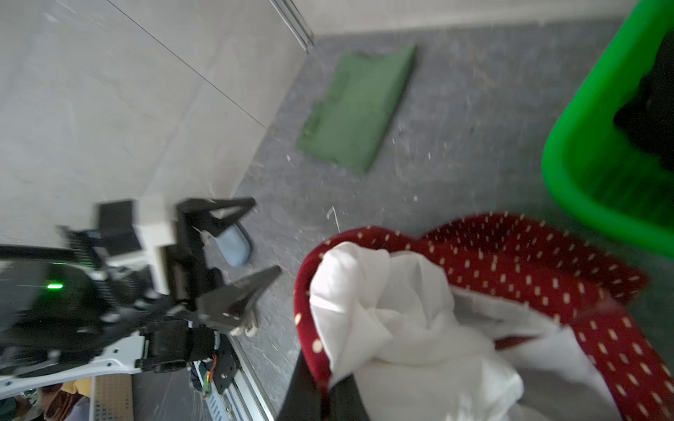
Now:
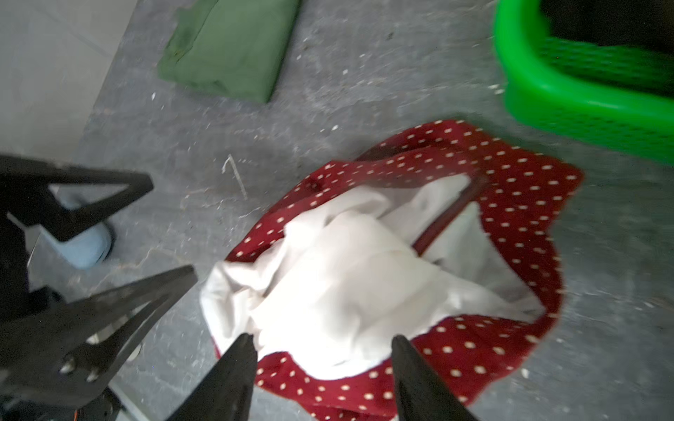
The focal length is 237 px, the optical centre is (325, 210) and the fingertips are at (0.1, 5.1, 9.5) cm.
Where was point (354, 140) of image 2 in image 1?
[430, 210]
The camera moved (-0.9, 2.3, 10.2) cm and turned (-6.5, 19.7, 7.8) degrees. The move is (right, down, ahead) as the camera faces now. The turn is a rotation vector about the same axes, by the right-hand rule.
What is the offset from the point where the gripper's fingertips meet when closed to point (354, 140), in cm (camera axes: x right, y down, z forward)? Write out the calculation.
In image 1: (430, 210)
Lens distortion: small, but non-square pixels can throw off triangulation
Depth ≈ 27.9 cm
Right of the camera ≈ 3.5 cm
Down from the camera ≈ -7.7 cm
From the fingertips = (right, down, depth) - fingertips = (3.5, -7.7, 27.9) - (0.1, 5.1, 9.5) = (3.4, -12.8, 18.4) cm
Would closing now pinch that exact spot? no
